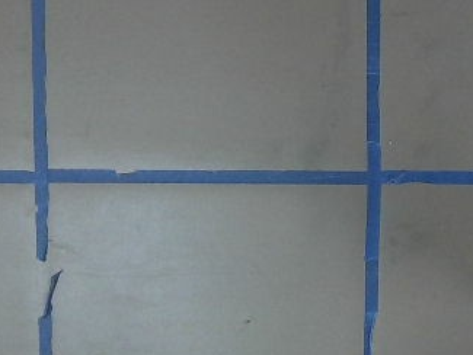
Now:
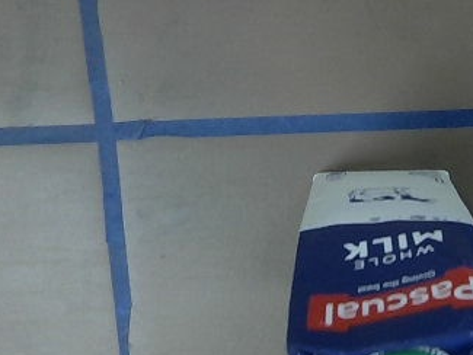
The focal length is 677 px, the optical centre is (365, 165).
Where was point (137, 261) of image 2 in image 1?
[386, 276]
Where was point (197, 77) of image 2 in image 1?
[446, 140]
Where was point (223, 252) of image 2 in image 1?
[451, 271]
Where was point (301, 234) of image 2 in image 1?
out of view
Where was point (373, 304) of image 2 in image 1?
out of view
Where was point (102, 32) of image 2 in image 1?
[382, 105]
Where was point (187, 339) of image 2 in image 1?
[416, 339]
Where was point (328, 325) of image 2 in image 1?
out of view
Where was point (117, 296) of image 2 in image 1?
[367, 302]
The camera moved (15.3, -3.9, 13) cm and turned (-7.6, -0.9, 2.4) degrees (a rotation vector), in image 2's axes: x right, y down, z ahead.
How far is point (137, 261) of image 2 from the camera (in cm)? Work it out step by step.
In image 1: (386, 276)
Lens distortion: small
Without the rotation = (386, 276) rotated by (7.6, 0.9, -2.4) degrees = (399, 184)
Disparity in x = 399 - 137 = 262 px
Pixels from centre = 399 - 365 = 34 px
Depth = (focal length × move right - pixels from centre × move ahead) / disparity = (677 × 15.3 - 34 × 13) / 262 = (10358.1 - 442) / 262 = 9916.1 / 262 = 37.8 cm
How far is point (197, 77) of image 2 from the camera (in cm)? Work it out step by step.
In image 1: (446, 140)
Lens distortion: small
Without the rotation = (446, 140) rotated by (7.6, 0.9, -2.4) degrees = (455, 45)
Disparity in x = 455 - 197 = 258 px
Pixels from centre = 455 - 365 = 90 px
Depth = (focal length × move right - pixels from centre × move ahead) / disparity = (677 × 15.3 - 90 × 13) / 258 = (10358.1 - 1170) / 258 = 9188.1 / 258 = 35.6 cm
